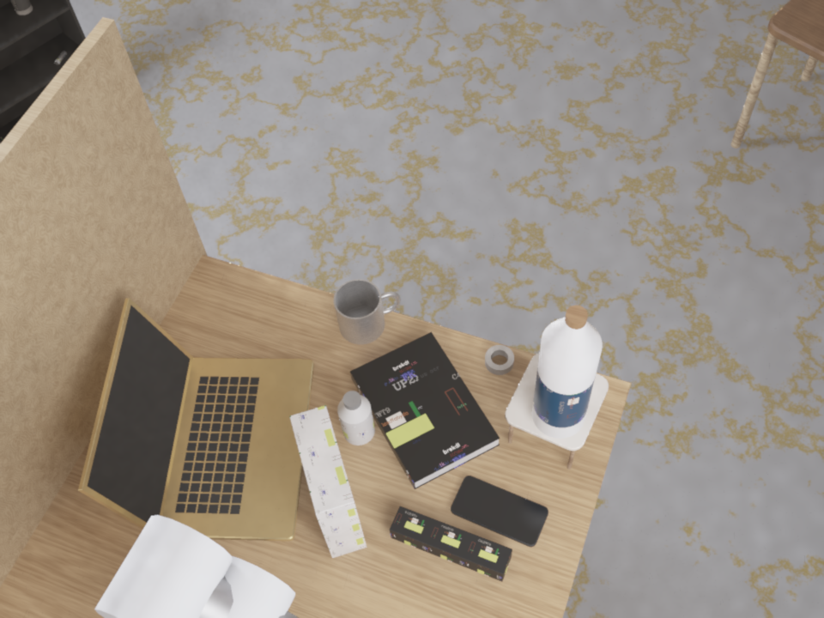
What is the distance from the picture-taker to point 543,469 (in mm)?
1623

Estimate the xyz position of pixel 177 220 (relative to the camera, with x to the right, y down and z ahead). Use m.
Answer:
(-0.442, -0.167, 1.772)

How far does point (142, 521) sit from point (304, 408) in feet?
1.105

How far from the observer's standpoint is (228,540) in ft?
5.191

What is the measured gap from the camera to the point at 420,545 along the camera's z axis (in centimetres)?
153.8

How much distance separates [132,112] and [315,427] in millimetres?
595

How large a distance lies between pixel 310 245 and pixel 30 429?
4.265ft

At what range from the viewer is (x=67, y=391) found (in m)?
1.584

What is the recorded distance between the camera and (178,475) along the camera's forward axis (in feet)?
5.371

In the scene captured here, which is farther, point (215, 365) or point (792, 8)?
point (792, 8)

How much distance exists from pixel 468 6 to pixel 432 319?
1.275 meters

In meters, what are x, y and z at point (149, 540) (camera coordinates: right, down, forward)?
(-0.291, 0.256, 1.042)

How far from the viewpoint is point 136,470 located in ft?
5.080

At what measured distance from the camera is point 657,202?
8.973ft

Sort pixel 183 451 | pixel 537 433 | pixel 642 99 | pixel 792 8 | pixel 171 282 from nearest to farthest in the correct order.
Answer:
pixel 537 433 < pixel 183 451 < pixel 171 282 < pixel 792 8 < pixel 642 99

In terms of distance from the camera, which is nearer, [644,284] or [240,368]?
[240,368]

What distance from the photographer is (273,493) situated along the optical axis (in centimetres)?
161.1
